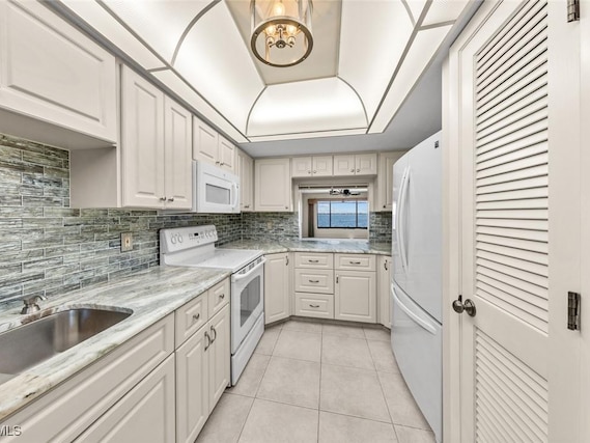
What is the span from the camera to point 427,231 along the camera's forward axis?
1.44 meters

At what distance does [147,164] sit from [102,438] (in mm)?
1230

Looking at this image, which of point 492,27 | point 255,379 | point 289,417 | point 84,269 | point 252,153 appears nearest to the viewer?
point 492,27

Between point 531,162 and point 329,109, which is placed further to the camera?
point 329,109

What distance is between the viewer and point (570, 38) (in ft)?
2.22

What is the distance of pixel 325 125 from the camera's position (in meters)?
2.43

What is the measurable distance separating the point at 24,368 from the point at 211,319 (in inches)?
31.5

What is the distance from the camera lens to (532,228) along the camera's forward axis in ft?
2.70

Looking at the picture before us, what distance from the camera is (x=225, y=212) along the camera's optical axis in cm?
230

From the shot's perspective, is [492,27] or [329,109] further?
[329,109]

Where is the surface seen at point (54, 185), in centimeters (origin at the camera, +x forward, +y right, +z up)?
(114, -124, 19)

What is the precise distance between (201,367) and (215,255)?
3.81 feet

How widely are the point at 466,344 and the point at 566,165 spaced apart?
34.6 inches

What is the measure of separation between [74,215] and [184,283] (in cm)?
70

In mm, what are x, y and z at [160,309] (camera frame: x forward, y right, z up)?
(996, -593, -384)

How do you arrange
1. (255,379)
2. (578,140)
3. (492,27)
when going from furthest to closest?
(255,379) > (492,27) > (578,140)

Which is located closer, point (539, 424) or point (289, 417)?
point (539, 424)

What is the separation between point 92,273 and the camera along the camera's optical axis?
1321 millimetres

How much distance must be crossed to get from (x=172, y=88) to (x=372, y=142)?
2065mm

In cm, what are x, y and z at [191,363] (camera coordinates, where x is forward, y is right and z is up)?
(123, -56, -76)

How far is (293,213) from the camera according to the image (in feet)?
11.6

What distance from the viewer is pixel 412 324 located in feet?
5.60

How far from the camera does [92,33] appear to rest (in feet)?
3.32
